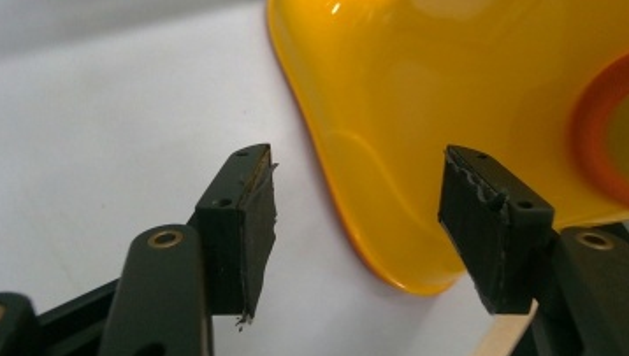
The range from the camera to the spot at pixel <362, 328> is 17 centimeters.
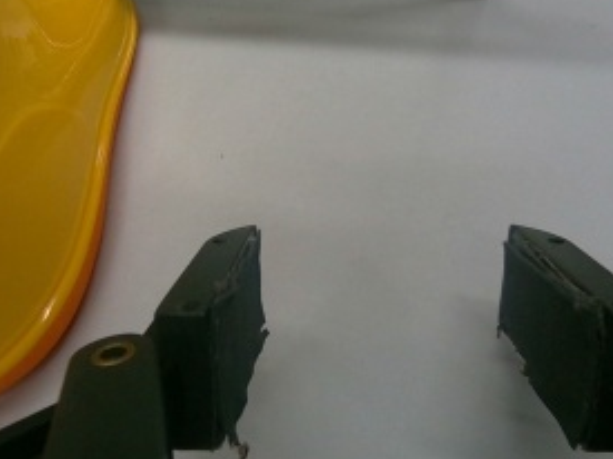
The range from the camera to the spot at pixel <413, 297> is 12 centimeters.
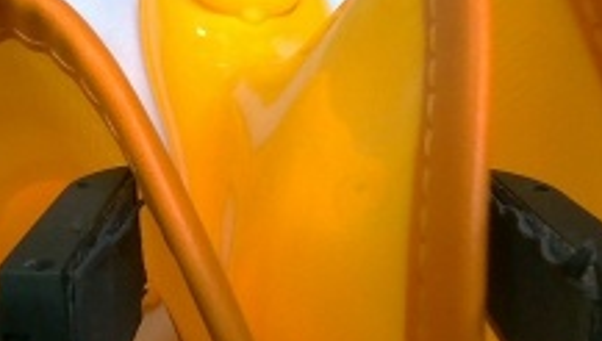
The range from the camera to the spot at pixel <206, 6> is 25 centimeters.
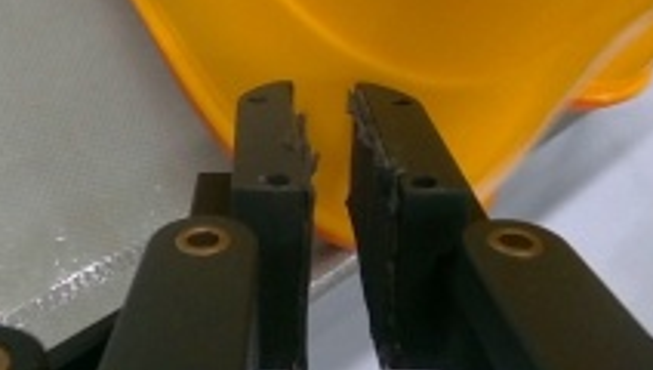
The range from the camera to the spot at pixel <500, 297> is 7 centimeters.
